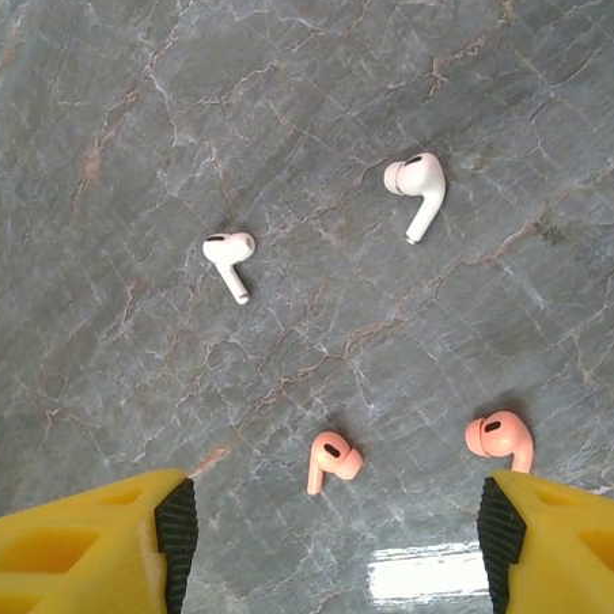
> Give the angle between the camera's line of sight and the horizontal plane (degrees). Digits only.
59
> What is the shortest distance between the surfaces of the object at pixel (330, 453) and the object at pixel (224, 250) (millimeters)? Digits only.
66
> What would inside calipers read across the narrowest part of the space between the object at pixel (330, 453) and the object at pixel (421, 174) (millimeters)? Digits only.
84
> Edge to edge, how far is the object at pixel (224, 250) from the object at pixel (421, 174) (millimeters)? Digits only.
67
